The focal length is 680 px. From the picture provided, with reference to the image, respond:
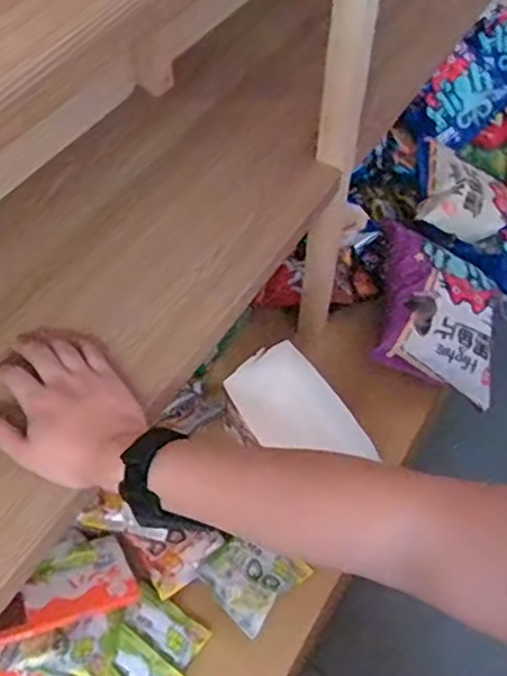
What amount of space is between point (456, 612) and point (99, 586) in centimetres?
53.1

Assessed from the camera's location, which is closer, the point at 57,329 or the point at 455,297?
the point at 57,329

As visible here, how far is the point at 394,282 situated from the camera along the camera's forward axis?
3.299 ft

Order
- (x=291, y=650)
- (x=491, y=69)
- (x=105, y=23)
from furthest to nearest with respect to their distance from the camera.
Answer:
(x=491, y=69) → (x=291, y=650) → (x=105, y=23)

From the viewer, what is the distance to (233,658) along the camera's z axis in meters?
0.790

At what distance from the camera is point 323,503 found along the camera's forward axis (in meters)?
0.416

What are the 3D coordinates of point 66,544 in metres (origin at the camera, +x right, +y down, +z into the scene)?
(-0.230, 0.255, 0.834)

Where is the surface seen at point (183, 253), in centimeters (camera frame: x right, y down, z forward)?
(-7.2, -8.8, 70.6)

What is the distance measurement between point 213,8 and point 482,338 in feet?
1.920

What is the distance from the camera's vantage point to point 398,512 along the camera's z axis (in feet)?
1.294

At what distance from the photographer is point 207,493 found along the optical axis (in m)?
0.464

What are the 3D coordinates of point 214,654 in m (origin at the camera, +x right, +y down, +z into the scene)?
(-0.046, 0.374, 0.794)

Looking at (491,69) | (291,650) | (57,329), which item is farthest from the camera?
(491,69)

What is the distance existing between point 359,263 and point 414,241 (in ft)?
0.300

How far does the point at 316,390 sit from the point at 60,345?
0.411 meters

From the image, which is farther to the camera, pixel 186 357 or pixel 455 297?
pixel 455 297

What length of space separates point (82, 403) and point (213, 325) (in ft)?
0.530

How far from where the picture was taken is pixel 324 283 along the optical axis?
1.032 metres

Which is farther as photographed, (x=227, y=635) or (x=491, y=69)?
(x=491, y=69)

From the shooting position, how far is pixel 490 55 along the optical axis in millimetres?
1347

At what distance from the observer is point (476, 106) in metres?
1.212

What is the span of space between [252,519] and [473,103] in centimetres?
101.4

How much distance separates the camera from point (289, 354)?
2.981ft
